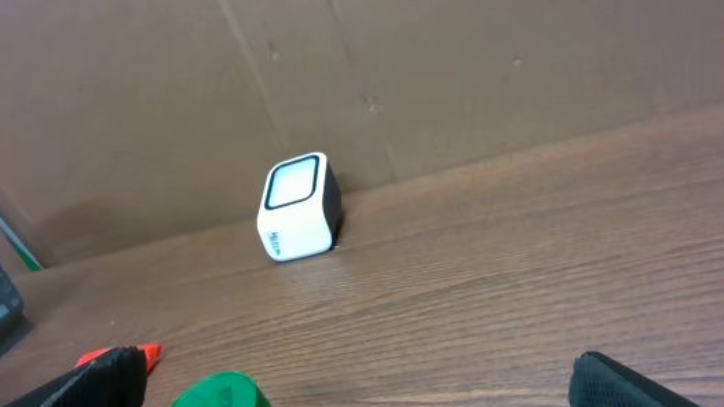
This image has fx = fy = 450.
Say the depth of point (86, 95). Answer: It's 71.3 cm away.
Estimate how far from the lens point (253, 94) is. Answer: It's roughly 64.1 cm from the lens.
Between point (40, 41) and point (701, 351), which is at greater depth? Answer: It would be point (40, 41).
depth from camera for point (242, 242) Answer: I'd estimate 65.8 cm.
